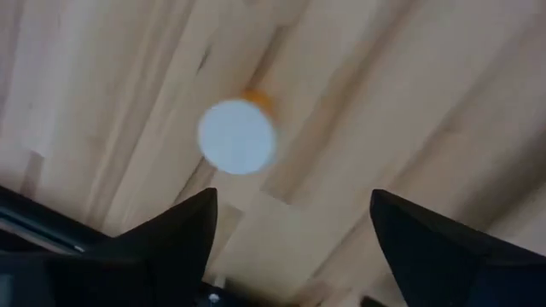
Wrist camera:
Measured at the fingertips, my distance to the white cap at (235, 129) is 6.9cm.
